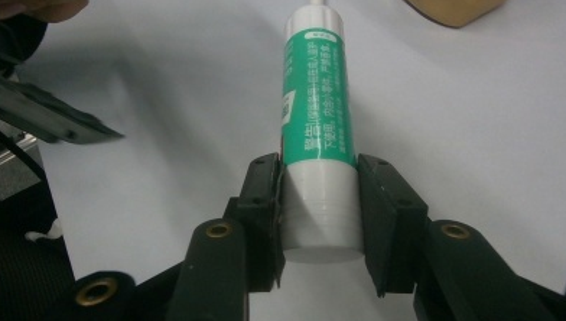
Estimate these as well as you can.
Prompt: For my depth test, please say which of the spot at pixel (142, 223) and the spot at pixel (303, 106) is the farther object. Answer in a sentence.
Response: It would be the spot at pixel (142, 223).

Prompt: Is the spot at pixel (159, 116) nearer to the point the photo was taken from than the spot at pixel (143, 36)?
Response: Yes.

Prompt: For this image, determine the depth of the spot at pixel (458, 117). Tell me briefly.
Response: Roughly 7.7 inches.

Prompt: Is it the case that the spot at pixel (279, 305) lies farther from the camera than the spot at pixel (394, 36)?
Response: No.

